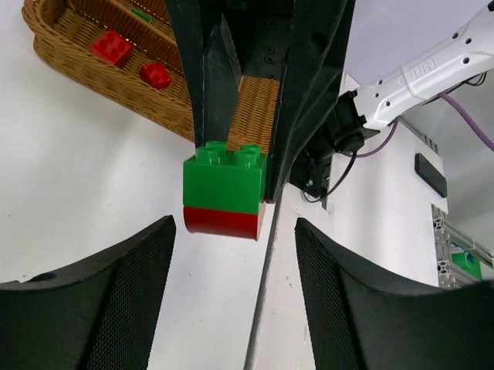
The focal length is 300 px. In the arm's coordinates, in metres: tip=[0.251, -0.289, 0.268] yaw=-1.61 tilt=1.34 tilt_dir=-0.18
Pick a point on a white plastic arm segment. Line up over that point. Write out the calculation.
White plastic arm segment: at (464, 55)
Going straight down, the gripper lands at: (234, 222)
Gap right in the image ~ 0.283 m
Gap up in the image ~ 0.244 m
Image right, in the arm's axes = (cos(yaw), sin(yaw)) = (cos(-1.61), sin(-1.61)) = (-0.039, -0.999)
Image up, in the arm's axes = (-sin(yaw), cos(yaw)) = (0.999, -0.039)
Move = gap right * image right + gap up * image up = 0.283 * (-0.039, -0.999) + 0.244 * (0.999, -0.039) = (0.233, -0.292) m
Target = tip + move = (0.251, -0.289) + (0.233, -0.292) = (0.484, -0.581) m
Distance to move = sqrt(0.233**2 + (-0.292)**2) = 0.374 m
Lined up before moving (within 0.02 m)? 0.374 >= 0.02, so no
